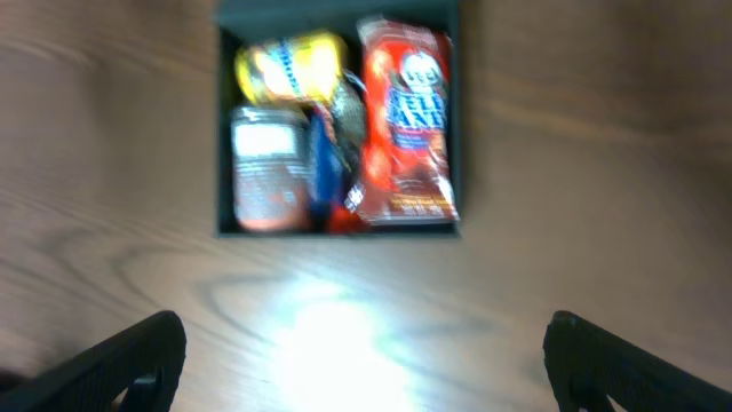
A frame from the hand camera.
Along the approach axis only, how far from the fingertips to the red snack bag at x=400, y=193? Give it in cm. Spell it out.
seventeen centimetres
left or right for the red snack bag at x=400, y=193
right
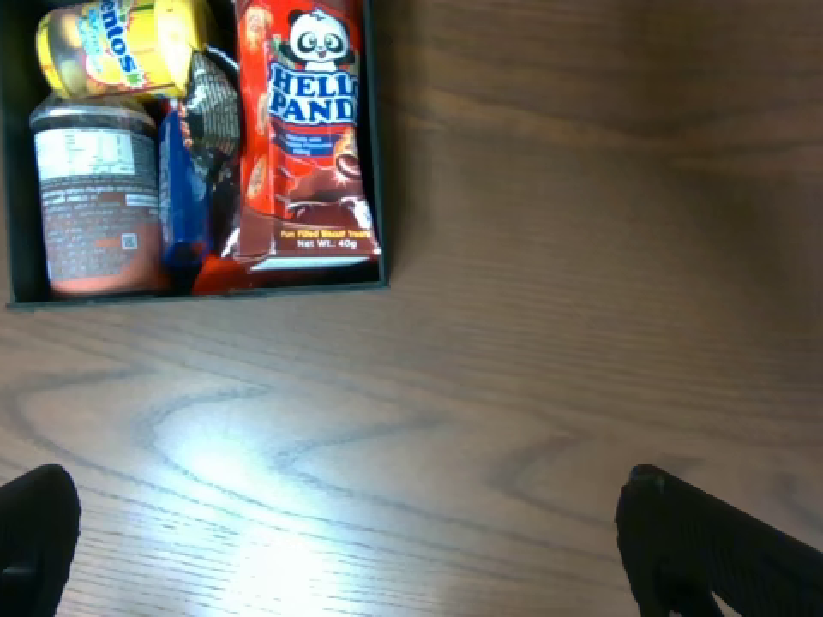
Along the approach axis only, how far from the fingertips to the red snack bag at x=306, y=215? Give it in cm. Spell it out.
eighteen centimetres
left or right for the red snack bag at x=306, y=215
left
